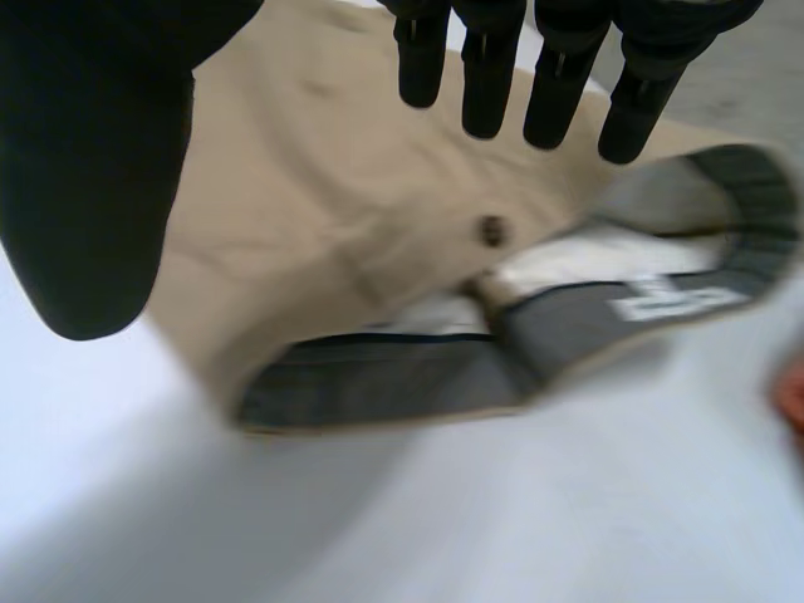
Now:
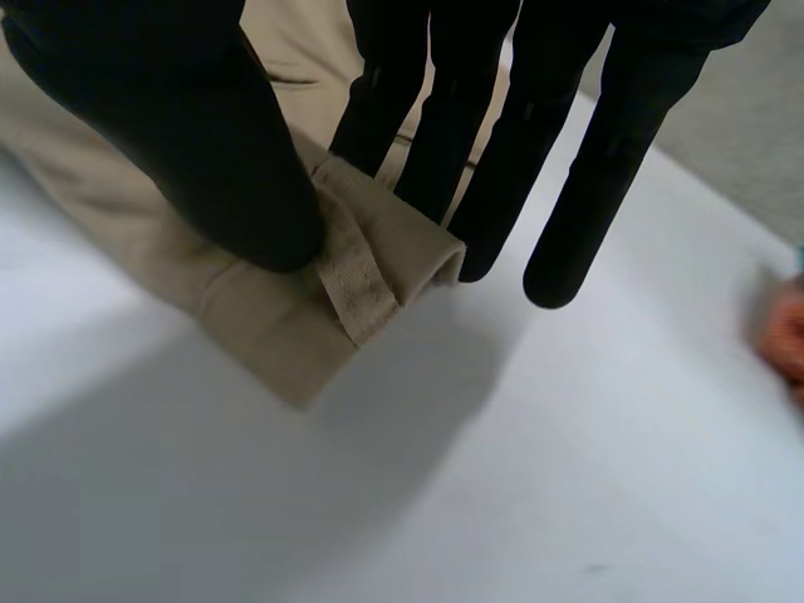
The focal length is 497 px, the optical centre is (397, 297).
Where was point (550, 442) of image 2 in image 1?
[610, 461]
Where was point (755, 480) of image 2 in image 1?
[748, 501]
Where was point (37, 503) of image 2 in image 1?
[381, 467]
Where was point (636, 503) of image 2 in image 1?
[660, 503]
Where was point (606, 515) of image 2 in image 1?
[639, 508]
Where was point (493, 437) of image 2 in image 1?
[577, 455]
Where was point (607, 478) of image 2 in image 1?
[643, 486]
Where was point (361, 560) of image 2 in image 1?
[511, 511]
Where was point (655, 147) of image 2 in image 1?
hidden
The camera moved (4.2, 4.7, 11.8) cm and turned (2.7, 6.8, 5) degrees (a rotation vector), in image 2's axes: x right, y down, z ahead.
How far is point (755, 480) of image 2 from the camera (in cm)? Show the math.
Match in image 1: (748, 501)
Lens distortion: small
Without the rotation = (748, 501) rotated by (-2.7, -6.8, -5) degrees = (687, 485)
Shift in x = 687 - 755 = -68 px
Pixels from centre = 687 - 397 = 290 px
Depth = (focal length * move right - pixels from centre * move ahead) / shift = (497 * 4.2 - 290 * 11.8) / (-68) = (2087.4 - 3422) / (-68) = -1334.6 / (-68) = 19.6 cm
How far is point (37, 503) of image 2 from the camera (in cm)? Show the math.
Match in image 1: (381, 467)
Lens distortion: small
Without the rotation = (381, 467) rotated by (-2.7, -6.8, -5) degrees = (337, 499)
Shift in x = 337 - 37 = 300 px
Pixels from centre = 337 - 397 = -60 px
Depth = (focal length * move right - pixels from centre * move ahead) / shift = (497 * 4.2 - (-60) * 11.8) / 300 = (2087.4 - (-708)) / 300 = 2795.4 / 300 = 9.3 cm
